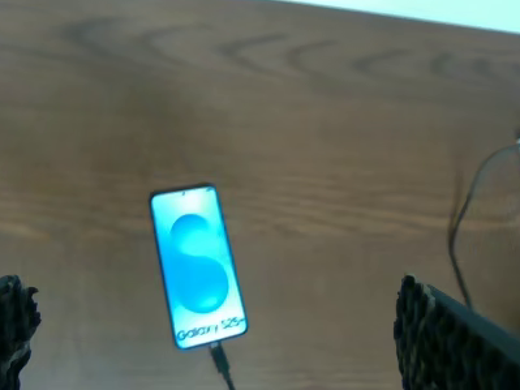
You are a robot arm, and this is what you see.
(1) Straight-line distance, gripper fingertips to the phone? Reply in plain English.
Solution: Close to 348 mm.
